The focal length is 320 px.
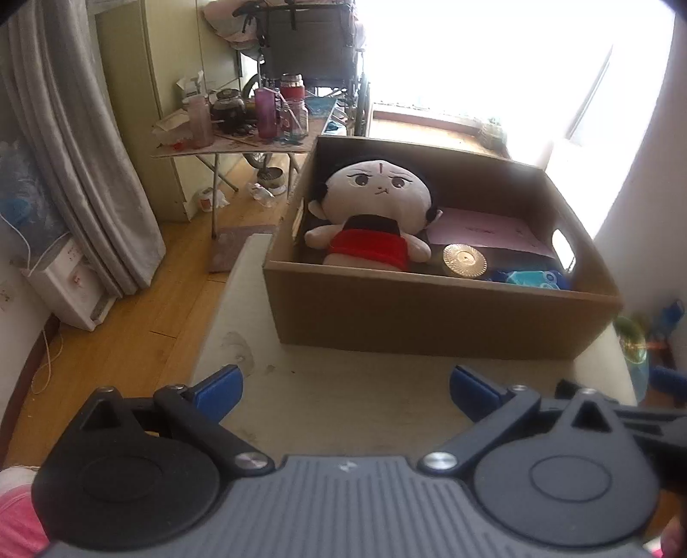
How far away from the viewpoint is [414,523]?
4.2cm

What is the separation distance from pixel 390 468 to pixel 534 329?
27.4 centimetres

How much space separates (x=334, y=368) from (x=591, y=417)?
24.9 centimetres

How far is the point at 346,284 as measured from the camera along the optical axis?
241 millimetres

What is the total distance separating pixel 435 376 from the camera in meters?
0.295

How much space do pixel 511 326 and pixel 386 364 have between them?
12.8 centimetres

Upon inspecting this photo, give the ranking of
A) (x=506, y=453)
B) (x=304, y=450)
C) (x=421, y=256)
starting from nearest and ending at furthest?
(x=506, y=453) → (x=304, y=450) → (x=421, y=256)

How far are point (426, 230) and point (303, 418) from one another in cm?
29.8

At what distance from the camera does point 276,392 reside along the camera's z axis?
28.1 centimetres

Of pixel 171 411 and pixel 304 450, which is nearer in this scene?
pixel 171 411

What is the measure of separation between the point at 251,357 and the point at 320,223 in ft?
0.660

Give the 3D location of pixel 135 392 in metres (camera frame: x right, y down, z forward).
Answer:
(-0.738, 0.348, 0.875)

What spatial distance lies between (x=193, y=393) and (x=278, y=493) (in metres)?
0.061

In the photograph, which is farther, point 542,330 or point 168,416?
point 542,330

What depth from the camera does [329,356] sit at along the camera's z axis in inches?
12.08

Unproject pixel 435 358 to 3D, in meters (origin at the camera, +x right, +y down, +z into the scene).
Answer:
(0.089, 0.068, 0.309)

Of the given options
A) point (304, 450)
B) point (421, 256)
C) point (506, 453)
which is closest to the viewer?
point (506, 453)

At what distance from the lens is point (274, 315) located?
0.277m

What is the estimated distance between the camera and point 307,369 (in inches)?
11.70

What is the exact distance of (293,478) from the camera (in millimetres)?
54

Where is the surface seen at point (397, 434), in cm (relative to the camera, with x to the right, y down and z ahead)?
(4.4, 12.7, 25.8)

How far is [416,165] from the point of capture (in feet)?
1.351

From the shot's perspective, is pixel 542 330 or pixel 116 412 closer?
pixel 116 412
